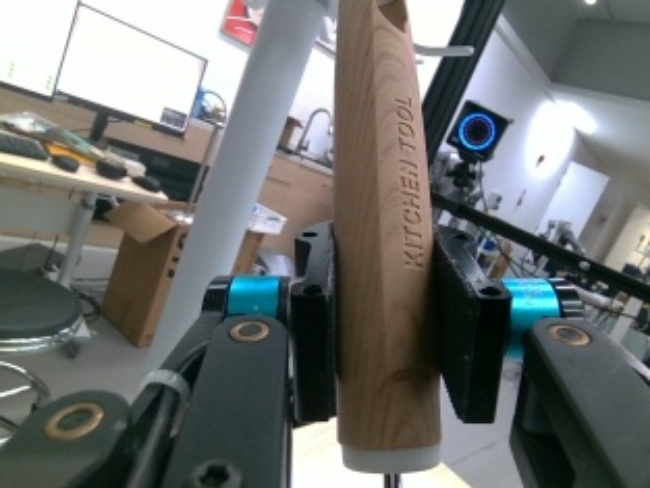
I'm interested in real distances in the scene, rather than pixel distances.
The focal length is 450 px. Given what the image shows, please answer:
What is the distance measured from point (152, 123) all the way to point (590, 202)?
551.1 centimetres

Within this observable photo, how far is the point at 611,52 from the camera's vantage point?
519.7 cm

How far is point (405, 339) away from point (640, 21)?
6565 mm

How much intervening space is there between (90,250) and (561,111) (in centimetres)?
571.6

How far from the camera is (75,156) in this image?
59.73 inches

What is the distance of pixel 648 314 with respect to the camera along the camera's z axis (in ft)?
10.07

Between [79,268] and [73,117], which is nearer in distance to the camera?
[73,117]

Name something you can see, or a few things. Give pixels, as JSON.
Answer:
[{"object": "hooks", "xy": [443, 50]}]

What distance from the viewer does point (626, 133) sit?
17.730ft

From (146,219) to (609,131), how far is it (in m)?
5.84

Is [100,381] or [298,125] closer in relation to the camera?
[100,381]

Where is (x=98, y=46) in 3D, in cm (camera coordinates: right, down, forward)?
(-75.6, -66.0, 152.2)

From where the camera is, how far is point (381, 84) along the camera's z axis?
123mm

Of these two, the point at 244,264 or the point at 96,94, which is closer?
the point at 96,94

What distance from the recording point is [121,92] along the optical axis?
1.62m

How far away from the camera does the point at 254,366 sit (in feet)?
0.21

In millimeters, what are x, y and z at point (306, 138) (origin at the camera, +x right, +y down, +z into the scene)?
(-148, -848, 3622)

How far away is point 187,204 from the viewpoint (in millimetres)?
1988
